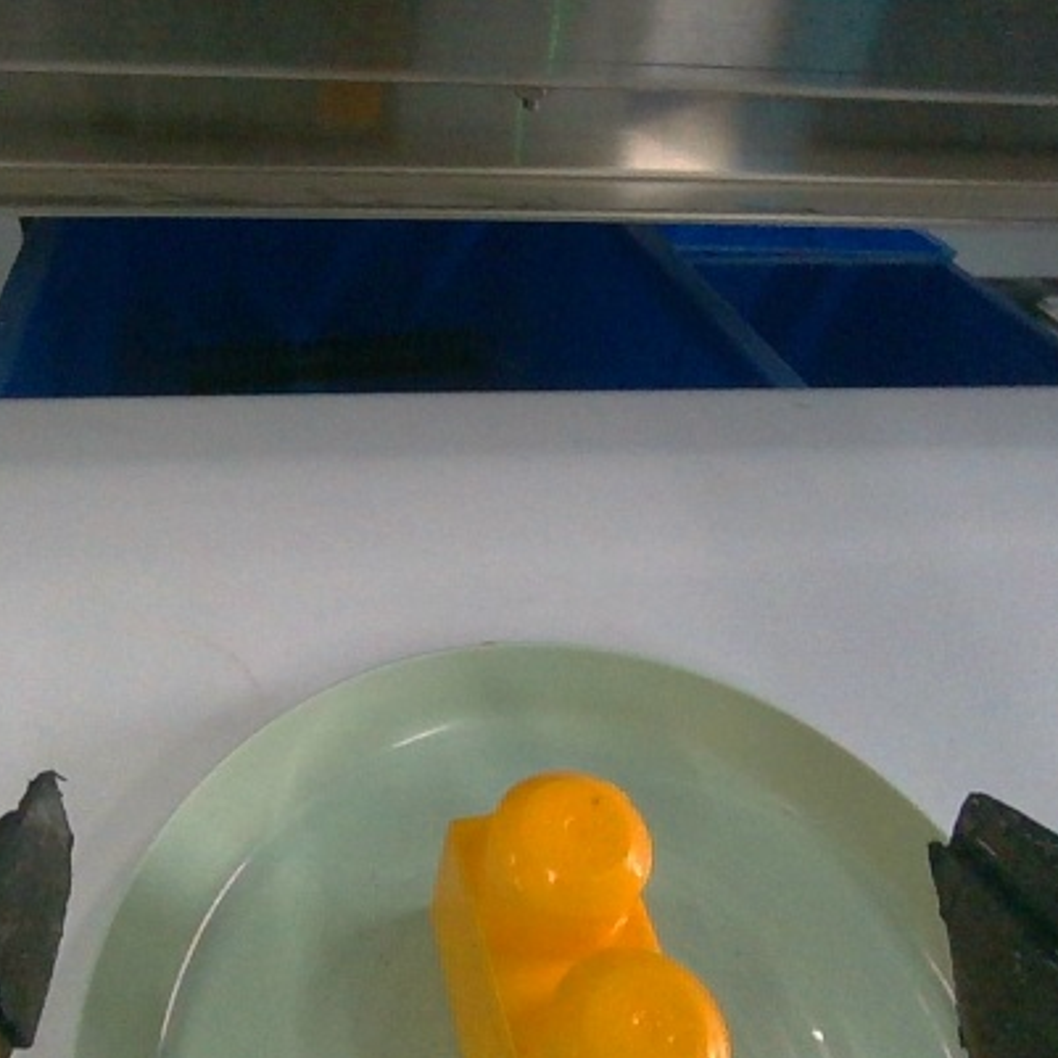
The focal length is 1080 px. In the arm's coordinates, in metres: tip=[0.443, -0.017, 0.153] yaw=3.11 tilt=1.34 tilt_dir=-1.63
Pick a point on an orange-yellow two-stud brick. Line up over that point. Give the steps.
Orange-yellow two-stud brick: at (579, 990)
Going straight down, the gripper lands: below the picture
Offset right in the picture ≈ 0.018 m
Offset up in the picture ≈ 0.019 m
Picture right, in the arm's axes = (cos(yaw), sin(yaw)) = (cos(3.11), sin(3.11)) = (-1.000, 0.032)
Picture up, in the arm's axes = (-sin(yaw), cos(yaw)) = (-0.032, -1.000)
Move = offset right * picture right + offset up * picture up = 0.018 * (-1.000, 0.032) + 0.019 * (-0.032, -1.000) = (-0.019, -0.018) m
Goal = tip + move = (0.443, -0.017) + (-0.019, -0.018) = (0.424, -0.035) m
Length of the move = sqrt((-0.019)^2 + (-0.018)^2) = 0.026 m
Lined up before the move (within 0.02 m)? 0.026 >= 0.02, so no
